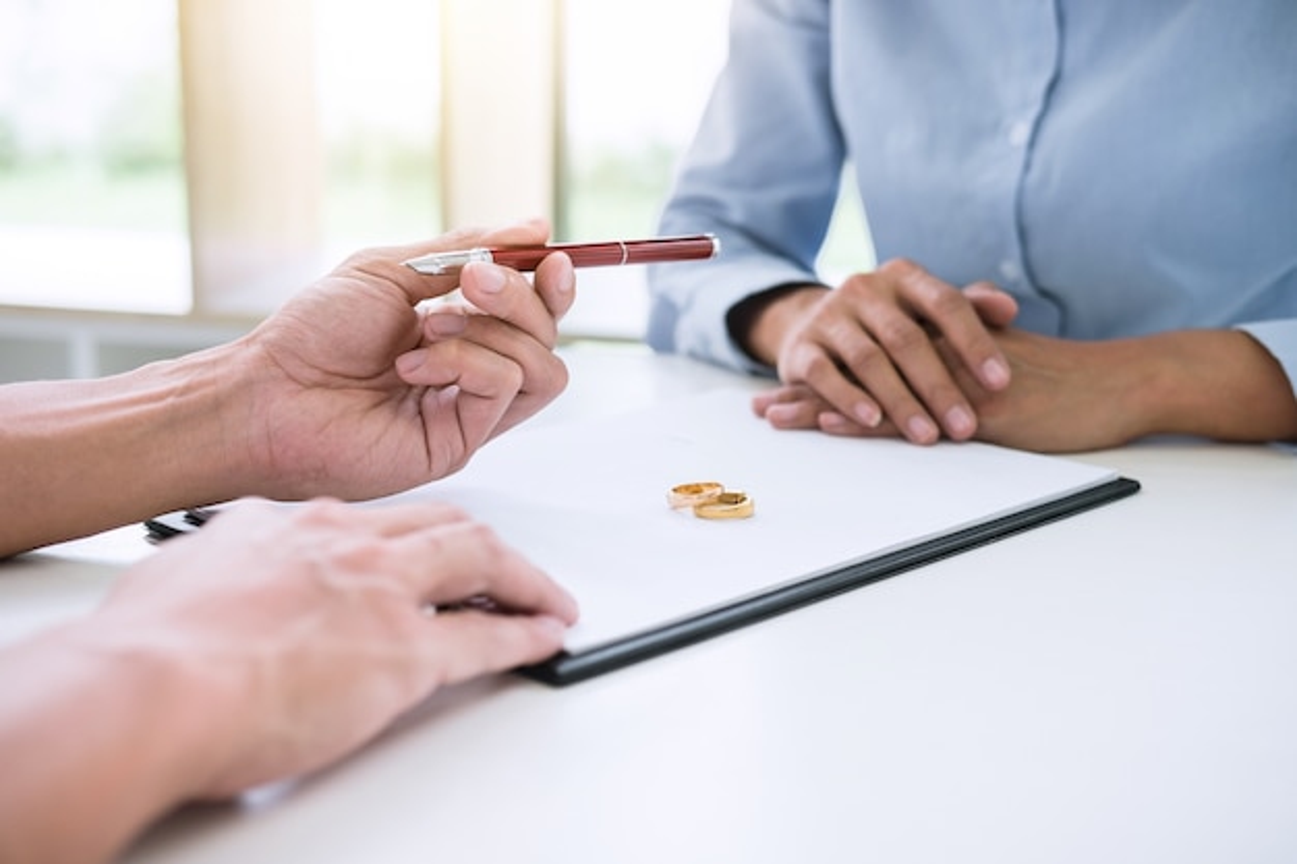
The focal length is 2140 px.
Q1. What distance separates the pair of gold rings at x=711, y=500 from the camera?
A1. About 76.0 centimeters

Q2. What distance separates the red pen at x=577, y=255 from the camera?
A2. About 81.8 centimeters

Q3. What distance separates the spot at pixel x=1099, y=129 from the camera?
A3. About 101.0 centimeters

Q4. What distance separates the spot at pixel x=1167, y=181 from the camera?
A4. About 100.3 centimeters

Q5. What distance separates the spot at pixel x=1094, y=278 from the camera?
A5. About 104.0 centimeters

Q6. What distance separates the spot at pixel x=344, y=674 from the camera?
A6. About 58.0 centimeters

